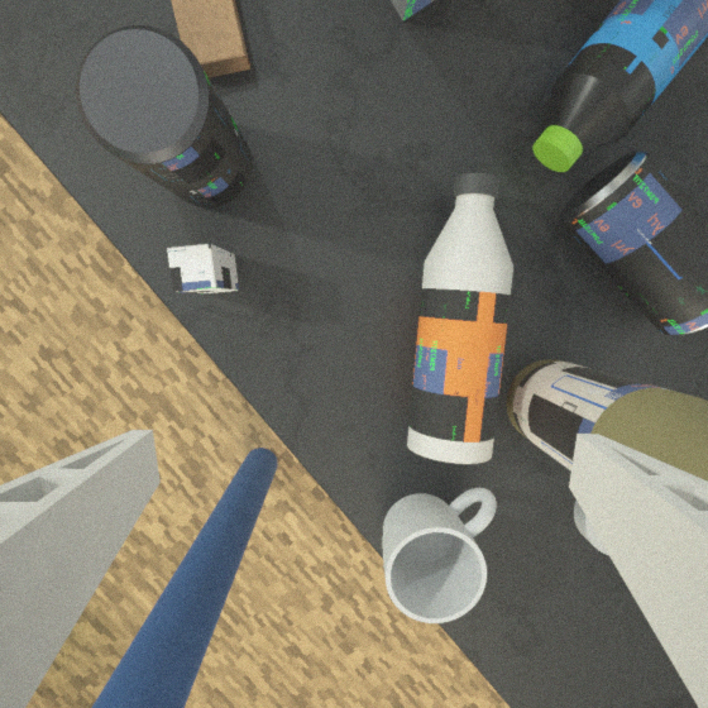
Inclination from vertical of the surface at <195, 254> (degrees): 90
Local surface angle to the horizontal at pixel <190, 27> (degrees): 0
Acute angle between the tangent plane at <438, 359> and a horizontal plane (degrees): 40
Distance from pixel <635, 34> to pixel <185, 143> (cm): 28.4
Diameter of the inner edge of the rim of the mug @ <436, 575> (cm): 6.3
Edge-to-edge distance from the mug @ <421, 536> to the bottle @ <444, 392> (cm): 2.8
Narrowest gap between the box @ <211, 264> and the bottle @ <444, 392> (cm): 13.7
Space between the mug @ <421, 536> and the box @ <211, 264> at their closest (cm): 20.9
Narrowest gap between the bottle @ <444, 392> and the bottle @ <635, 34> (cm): 3.6
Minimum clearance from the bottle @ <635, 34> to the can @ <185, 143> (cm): 20.2
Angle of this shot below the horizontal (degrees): 83
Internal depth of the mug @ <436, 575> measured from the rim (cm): 6.2
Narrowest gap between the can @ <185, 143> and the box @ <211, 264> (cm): 3.5
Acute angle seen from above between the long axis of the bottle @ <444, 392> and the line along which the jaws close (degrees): 86
